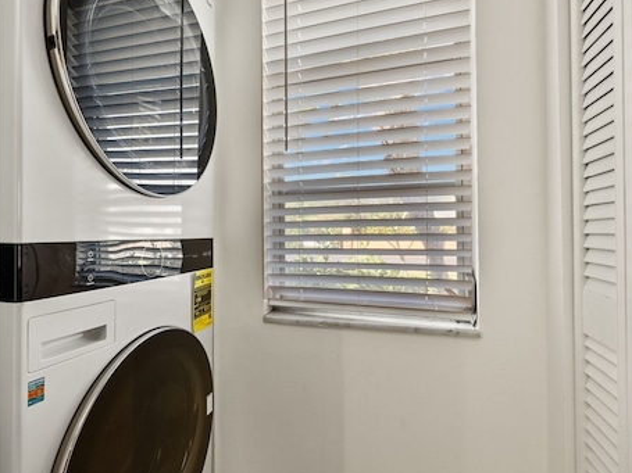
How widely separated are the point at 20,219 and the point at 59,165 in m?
0.12

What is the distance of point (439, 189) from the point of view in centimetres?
125

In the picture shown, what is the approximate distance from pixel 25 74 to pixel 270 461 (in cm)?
128

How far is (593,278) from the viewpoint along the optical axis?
978 millimetres

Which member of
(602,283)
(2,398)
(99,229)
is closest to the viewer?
(2,398)

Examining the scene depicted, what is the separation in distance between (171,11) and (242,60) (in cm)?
41

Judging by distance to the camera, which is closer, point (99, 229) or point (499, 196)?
point (99, 229)

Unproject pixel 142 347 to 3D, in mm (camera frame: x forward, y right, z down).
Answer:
(876, -377, 240)

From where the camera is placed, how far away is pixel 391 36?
4.17 ft

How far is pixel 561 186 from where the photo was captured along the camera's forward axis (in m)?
1.09

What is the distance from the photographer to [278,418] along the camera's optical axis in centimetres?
136

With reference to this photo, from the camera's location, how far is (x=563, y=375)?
110 cm

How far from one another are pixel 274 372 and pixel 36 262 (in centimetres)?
89

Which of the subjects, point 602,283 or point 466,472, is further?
point 466,472

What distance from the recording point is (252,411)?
1.39 meters

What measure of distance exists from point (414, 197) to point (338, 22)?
1.95 ft

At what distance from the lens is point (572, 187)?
3.53 ft

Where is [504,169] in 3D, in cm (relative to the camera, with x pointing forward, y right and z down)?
(120, 51, -18)

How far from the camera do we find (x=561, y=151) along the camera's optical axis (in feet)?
3.55

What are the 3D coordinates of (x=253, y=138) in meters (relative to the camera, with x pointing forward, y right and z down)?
(1.38, -0.21, -0.33)

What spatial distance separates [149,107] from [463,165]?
855 millimetres

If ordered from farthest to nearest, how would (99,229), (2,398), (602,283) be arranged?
(602,283) > (99,229) > (2,398)
